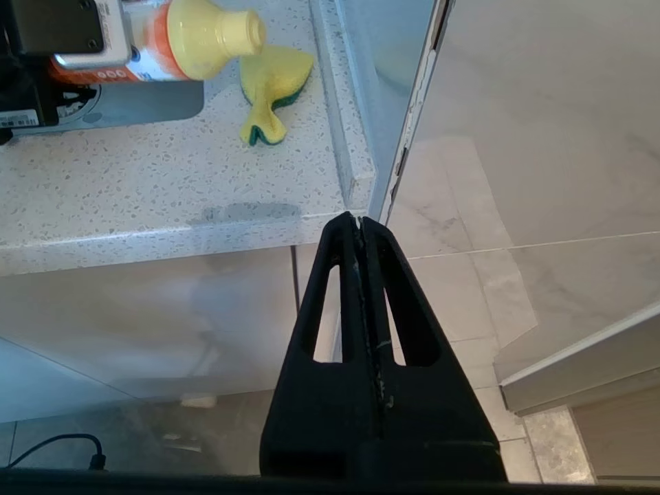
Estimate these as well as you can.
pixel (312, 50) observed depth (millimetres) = 380
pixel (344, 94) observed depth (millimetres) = 304
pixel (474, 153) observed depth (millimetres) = 246
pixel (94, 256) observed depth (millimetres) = 301
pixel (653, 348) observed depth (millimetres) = 721
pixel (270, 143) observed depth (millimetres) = 327
